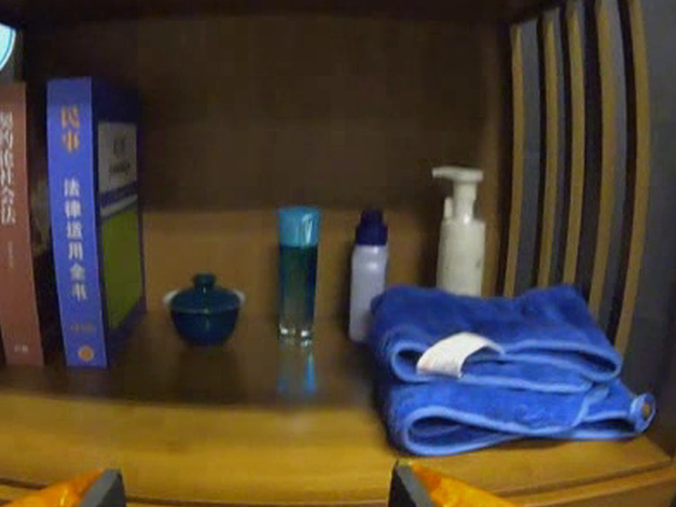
lens-to-small dark blue lidded bowl seen at (204, 311) distance = 490 mm
camera depth of the small white bottle seen at (368, 271) = 523 mm
farther one between the teal bottle seen at (297, 271) and the point at (388, 357) = the teal bottle seen at (297, 271)
distance camera to the pump bottle seen at (461, 231) = 527 mm
the point at (35, 21) distance from viewpoint = 484 mm
